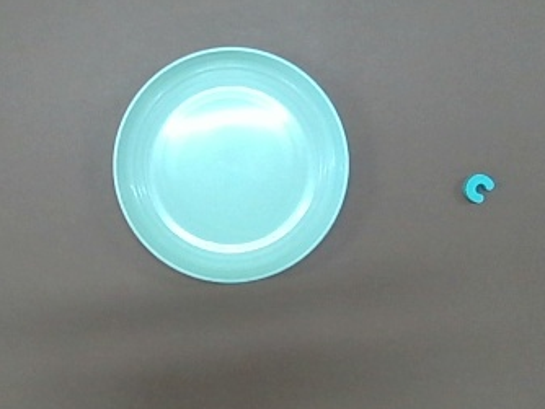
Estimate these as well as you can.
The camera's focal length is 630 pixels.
**Question:** depth of the green plate @ (230, 165)
Use millimeters. Answer in JSON.
**Answer:** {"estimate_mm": 552}

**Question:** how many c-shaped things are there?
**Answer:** there's just one.

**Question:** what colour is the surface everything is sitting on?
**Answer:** it's a greyish brown.

**Question:** Depth reading at pixel (508, 294), in millimeters? Answer in JSON.
**Answer:** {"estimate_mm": 583}

**Question:** Give me the range from the camera to pixel (522, 157). Use millimeters. Answer in JSON.
**Answer:** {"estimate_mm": 577}

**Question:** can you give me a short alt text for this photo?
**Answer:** a plate and a small c-shaped piece on a plain surface

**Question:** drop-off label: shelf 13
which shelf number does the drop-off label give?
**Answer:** the label says shelf 13.

**Question:** I want to know how far the green plate @ (230, 165) is from pixel (500, 129). Use millimeters. Answer in JSON.
**Answer:** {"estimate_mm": 237}

